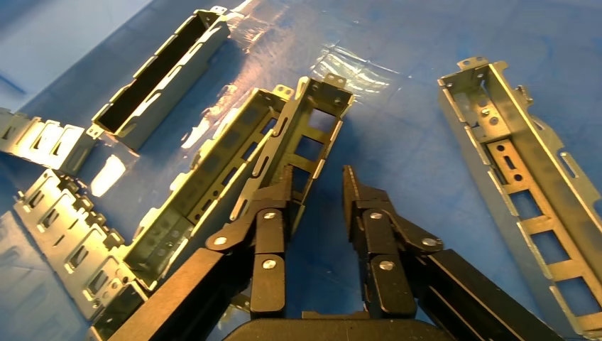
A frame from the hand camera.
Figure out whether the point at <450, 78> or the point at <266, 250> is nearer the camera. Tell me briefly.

The nearer one is the point at <266, 250>.

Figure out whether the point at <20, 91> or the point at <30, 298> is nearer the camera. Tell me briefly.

The nearer one is the point at <30, 298>.

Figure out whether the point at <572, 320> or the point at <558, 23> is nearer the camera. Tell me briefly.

The nearer one is the point at <572, 320>.

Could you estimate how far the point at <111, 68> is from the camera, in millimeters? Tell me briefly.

279 mm or so.

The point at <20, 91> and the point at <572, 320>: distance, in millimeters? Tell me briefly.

Somewhere around 405 mm.

